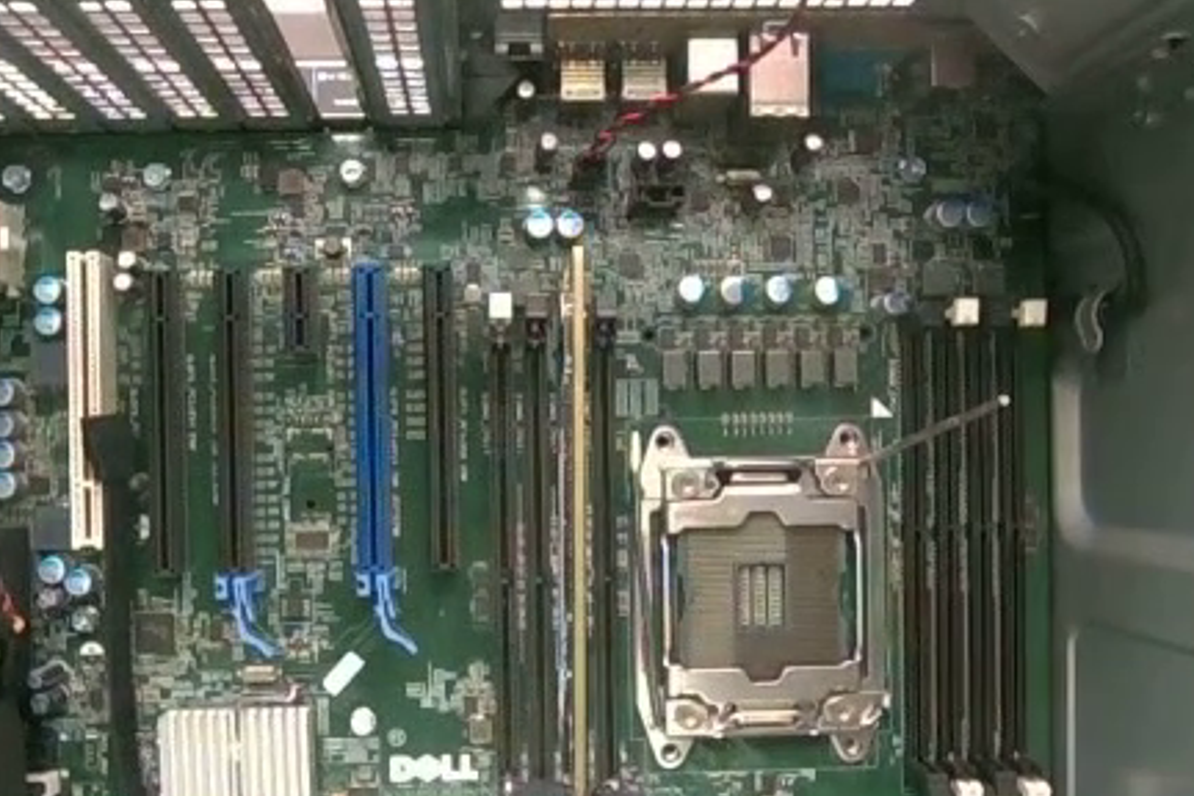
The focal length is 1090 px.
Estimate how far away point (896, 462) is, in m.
0.33
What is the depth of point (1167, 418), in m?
0.29
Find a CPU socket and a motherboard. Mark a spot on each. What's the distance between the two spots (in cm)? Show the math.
CPU socket: at (758, 576), depth ≈ 32.9 cm
Motherboard: at (518, 418), depth ≈ 32.7 cm
Gap in the image plane ≈ 8.7 cm
Depth gap = 32.9 - 32.7 = 0.2 cm
Straight-line distance = √(gap in the image plane² + depth gap²) = √(8.7² + 0.2²) = 8.7 cm
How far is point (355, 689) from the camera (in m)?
0.33
